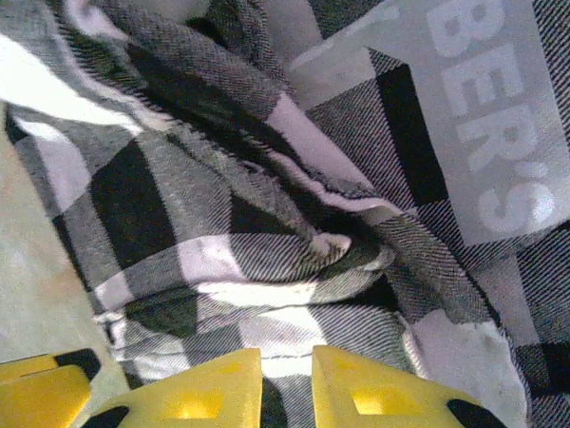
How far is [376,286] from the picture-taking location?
0.375 ft

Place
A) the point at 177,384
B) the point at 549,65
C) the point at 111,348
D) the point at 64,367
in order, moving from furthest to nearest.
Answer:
the point at 111,348 > the point at 64,367 > the point at 549,65 > the point at 177,384

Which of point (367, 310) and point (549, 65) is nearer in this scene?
point (549, 65)

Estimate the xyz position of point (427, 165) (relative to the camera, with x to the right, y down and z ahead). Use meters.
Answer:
(0.042, -0.014, 0.110)

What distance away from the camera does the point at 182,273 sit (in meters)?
0.133

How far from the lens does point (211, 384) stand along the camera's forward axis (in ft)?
0.231

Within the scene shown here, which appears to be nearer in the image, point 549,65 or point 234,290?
point 549,65

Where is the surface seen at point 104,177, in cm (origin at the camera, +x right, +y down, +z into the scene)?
(-7.2, -1.5, 14.7)

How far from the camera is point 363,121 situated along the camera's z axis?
0.386ft

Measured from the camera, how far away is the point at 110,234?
5.95 inches

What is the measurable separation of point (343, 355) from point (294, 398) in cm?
8.9

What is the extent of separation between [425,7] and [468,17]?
1.2cm

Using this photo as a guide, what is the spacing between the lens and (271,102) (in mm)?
93

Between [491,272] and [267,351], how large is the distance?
0.083 metres

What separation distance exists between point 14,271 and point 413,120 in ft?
1.074

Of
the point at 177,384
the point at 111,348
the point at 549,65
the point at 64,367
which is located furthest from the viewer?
the point at 111,348

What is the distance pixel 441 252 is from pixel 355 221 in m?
0.025

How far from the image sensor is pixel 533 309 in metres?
0.115

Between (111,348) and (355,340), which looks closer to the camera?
(355,340)

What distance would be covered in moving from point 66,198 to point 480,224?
0.167 m

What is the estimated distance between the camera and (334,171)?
10.1 centimetres

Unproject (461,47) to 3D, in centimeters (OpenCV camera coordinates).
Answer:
(4.7, -4.5, 10.0)

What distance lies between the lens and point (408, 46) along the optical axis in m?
0.107
